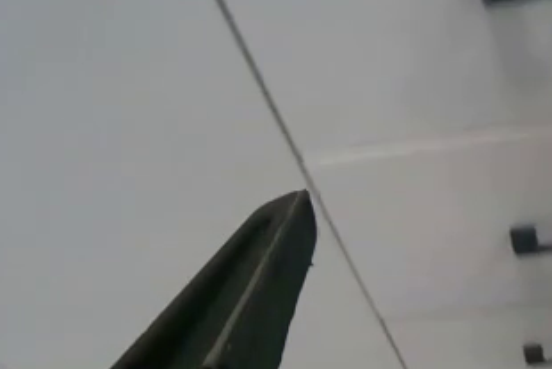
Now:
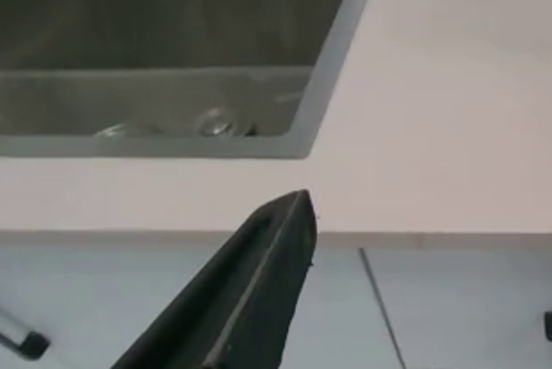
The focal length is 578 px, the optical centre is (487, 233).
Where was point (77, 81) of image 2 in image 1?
out of view
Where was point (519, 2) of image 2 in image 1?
out of view
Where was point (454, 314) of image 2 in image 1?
out of view
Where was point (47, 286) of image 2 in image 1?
out of view
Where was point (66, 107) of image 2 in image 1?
out of view
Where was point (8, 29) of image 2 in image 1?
out of view
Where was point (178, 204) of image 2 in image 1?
out of view
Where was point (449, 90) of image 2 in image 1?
out of view
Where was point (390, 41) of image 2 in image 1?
out of view
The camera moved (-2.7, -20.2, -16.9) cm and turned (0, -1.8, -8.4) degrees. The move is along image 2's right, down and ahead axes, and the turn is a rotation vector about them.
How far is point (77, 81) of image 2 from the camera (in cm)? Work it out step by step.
Match in image 1: out of view, so can't triangulate
Estimated depth: about 72.9 cm
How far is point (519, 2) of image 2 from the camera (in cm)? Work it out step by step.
Match in image 1: out of view, so can't triangulate
Estimated depth: about 49.7 cm
